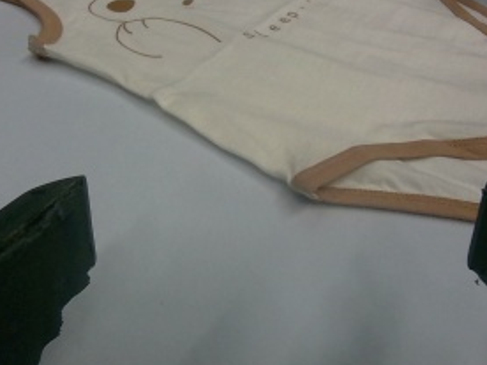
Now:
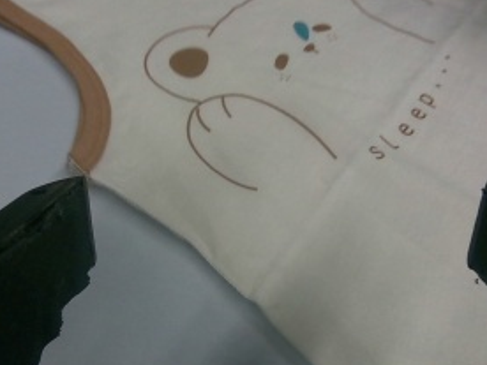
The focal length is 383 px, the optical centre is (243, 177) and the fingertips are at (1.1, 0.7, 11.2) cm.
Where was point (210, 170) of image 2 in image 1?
[129, 50]
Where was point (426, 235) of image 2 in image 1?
[281, 71]
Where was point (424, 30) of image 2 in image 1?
out of view
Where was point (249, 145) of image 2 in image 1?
[159, 38]
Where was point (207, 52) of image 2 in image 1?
[134, 0]
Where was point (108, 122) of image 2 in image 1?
[60, 32]
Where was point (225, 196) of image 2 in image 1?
[139, 61]
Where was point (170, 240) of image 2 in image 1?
[96, 80]
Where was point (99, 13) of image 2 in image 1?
out of view
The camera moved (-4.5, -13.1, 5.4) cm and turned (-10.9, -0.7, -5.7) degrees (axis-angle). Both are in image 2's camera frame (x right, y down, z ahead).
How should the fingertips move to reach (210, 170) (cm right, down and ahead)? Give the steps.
In image 1: (129, 50)
Lens distortion: small
Without the rotation = (129, 50) rotated by (10.9, 0.7, 5.7) degrees = (142, -49)
Shift in y = -49 − 170 = -219 px
Pixels from centre = -49 − 177 = -226 px
Depth = (focal length × move down − pixels from centre × move ahead) / shift = (383 × (-13.1) − (-226) × 5.4) / (-219) = (-5017.3 − (-1220.4)) / (-219) = -3796.9 / (-219) = 17.3 cm
Right of the camera = (x − centre x) × depth / focal length = (210 − 243) × 17.3 / 383 = -1.5 cm
Down from the camera = (y − centre y) × depth / focal length = (170 − 177) × 17.3 / 383 = -0.3 cm
Offset = (right, down, depth) − fingertips = (-1.5, -0.3, 17.3) − (1.1, 0.7, 11.2) = (-2.6, -1.0, 6.1) cm
Between the fingers? no
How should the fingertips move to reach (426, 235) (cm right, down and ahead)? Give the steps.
In image 1: (281, 71)
Lens distortion: small
Without the rotation = (281, 71) rotated by (10.9, 0.7, 5.7) degrees = (304, -8)
Shift in y = -8 − 235 = -243 px
Pixels from centre = -8 − 177 = -185 px
Depth = (focal length × move down − pixels from centre × move ahead) / shift = (383 × (-13.1) − (-185) × 5.4) / (-243) = (-5017.3 − (-999)) / (-243) = -4018.3 / (-243) = 16.5 cm
Right of the camera = (x − centre x) × depth / focal length = (426 − 243) × 16.5 / 383 = 7.9 cm
Down from the camera = (y − centre y) × depth / focal length = (235 − 177) × 16.5 / 383 = 2.5 cm
Offset = (right, down, depth) − fingertips = (7.9, 2.5, 16.5) − (1.1, 0.7, 11.2) = (6.8, 1.8, 5.3) cm
Between the fingers? no
